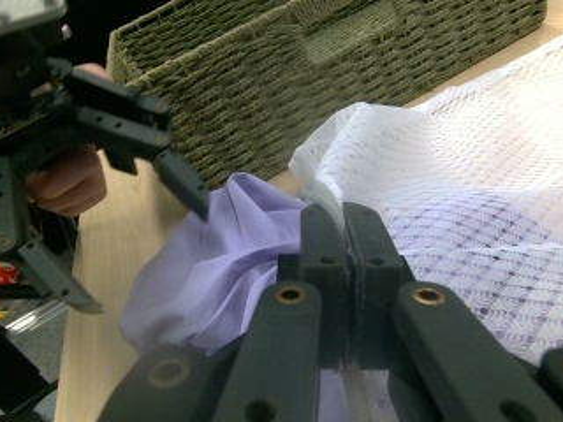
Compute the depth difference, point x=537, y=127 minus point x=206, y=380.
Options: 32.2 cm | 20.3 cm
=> 20.3 cm
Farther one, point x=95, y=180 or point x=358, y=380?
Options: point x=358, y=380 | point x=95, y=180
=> point x=95, y=180
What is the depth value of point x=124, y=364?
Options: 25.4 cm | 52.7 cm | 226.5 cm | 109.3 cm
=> 25.4 cm
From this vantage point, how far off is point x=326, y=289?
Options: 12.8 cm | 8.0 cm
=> 8.0 cm
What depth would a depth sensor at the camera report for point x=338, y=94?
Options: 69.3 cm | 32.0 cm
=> 32.0 cm
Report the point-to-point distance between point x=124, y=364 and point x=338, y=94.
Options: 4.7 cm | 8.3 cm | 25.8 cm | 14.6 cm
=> 25.8 cm
